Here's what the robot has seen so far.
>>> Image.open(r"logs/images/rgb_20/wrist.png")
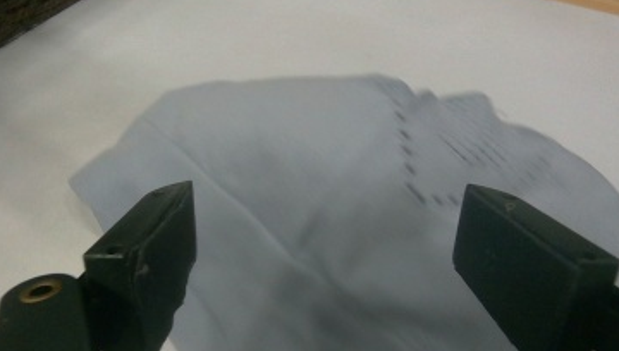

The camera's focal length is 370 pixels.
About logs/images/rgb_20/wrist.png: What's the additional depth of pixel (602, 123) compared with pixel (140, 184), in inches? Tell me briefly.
Roughly 2.3 inches.
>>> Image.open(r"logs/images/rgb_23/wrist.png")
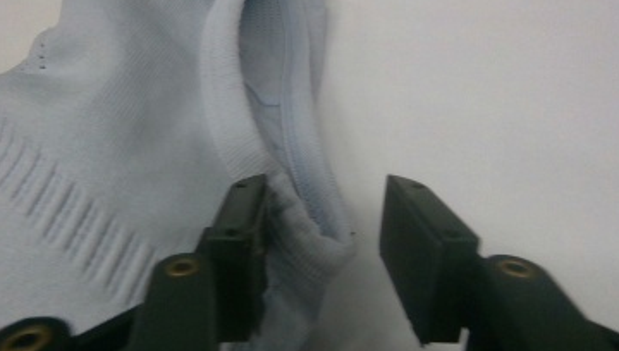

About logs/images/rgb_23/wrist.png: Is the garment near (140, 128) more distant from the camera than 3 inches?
yes
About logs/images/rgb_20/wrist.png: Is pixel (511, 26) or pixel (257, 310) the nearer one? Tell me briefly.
The nearer one is pixel (257, 310).
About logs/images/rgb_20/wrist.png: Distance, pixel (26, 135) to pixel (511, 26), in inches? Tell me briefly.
Roughly 14.6 inches.
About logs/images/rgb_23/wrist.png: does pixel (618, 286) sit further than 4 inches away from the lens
yes
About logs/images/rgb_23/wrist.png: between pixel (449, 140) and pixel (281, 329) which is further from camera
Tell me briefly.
Pixel (449, 140), by depth.
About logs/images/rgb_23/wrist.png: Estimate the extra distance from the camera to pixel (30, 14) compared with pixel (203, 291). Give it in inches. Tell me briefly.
Pixel (30, 14) sits 7.5 inches further back.
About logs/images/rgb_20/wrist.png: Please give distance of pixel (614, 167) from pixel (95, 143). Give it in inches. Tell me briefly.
Around 12.6 inches, point to point.
